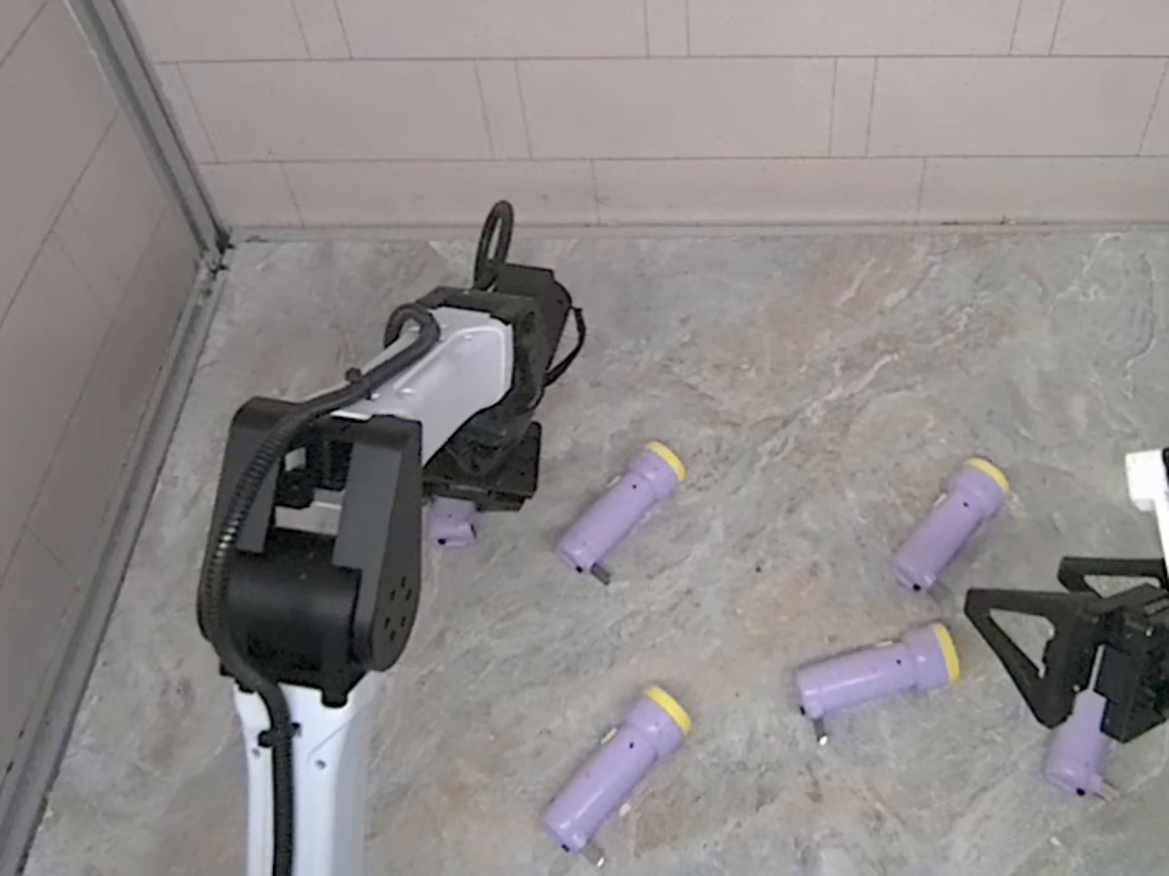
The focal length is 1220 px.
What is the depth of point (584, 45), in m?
1.09
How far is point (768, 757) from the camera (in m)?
0.88
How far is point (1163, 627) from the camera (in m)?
0.58
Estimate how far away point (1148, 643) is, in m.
0.56
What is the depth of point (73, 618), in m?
0.98
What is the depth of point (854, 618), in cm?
94.8
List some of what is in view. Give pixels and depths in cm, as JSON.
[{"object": "purple flashlight", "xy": [825, 686], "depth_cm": 87.8}, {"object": "purple flashlight", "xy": [655, 724], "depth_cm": 85.6}, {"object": "purple flashlight", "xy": [981, 490], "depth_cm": 98.4}]
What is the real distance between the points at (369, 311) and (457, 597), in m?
0.32
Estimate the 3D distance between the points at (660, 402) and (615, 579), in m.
0.18
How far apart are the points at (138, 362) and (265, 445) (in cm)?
60.8
